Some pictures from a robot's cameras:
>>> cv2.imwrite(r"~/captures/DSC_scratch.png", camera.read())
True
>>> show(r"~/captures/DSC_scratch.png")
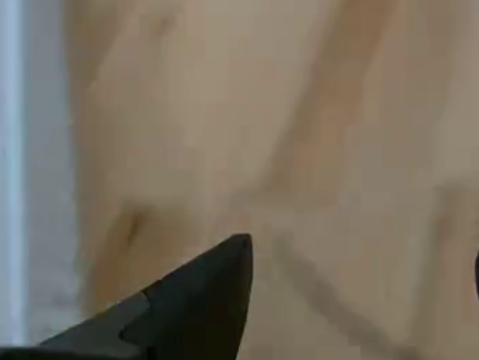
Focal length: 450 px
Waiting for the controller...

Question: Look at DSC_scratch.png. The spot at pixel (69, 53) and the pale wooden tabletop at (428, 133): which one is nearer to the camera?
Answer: The pale wooden tabletop at (428, 133)

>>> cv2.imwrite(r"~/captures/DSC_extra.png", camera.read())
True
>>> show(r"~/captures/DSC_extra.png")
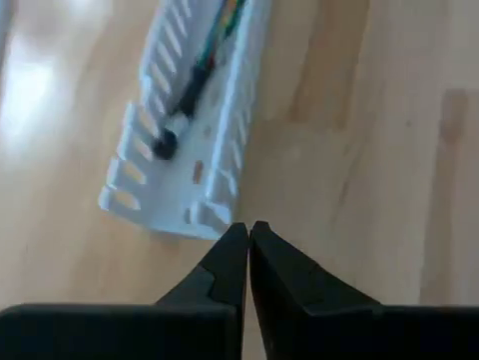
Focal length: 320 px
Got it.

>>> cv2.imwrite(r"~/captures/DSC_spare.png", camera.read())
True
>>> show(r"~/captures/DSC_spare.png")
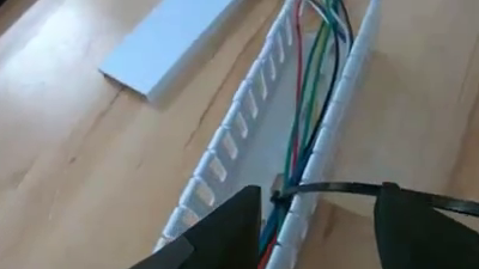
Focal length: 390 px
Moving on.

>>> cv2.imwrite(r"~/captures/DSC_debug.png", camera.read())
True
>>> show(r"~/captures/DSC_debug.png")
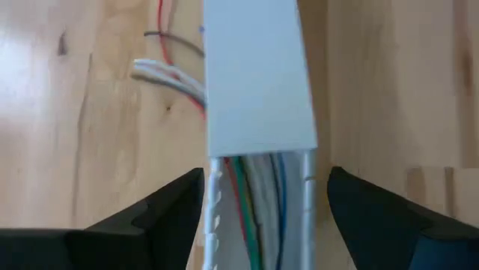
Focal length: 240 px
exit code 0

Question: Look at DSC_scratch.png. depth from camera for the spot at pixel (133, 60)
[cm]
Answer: 23.5 cm

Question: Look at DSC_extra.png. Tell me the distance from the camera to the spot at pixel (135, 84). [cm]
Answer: 21.4 cm

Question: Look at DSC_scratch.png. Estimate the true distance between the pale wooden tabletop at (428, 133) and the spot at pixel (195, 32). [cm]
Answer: 12.9 cm

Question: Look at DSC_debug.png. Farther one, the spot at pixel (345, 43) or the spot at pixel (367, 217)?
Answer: The spot at pixel (345, 43)

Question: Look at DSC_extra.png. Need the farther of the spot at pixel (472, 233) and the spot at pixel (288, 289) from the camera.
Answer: The spot at pixel (472, 233)

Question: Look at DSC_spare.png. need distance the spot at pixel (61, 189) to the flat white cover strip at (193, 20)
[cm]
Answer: 14.8 cm

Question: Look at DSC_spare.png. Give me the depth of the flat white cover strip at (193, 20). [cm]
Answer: 29.6 cm

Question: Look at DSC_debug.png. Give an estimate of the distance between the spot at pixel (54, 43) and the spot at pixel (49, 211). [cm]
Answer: 13.1 cm

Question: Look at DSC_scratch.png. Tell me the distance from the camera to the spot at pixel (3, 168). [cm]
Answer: 21.8 cm

